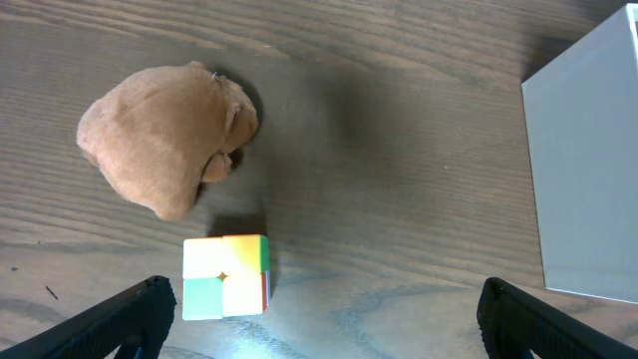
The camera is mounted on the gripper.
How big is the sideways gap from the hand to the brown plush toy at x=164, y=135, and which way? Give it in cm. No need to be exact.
Approximately 9 centimetres left.
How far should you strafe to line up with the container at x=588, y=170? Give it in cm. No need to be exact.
Approximately 18 centimetres right.
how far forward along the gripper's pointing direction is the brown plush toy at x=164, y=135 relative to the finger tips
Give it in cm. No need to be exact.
Close to 11 centimetres.
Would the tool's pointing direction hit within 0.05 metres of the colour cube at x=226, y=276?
no
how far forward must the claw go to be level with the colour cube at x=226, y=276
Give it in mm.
Around 85 millimetres to go.
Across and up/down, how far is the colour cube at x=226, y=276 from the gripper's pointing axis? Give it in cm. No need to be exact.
Shift 6 centimetres left and 7 centimetres down.
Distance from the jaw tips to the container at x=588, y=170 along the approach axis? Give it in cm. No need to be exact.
About 13 centimetres along the axis.
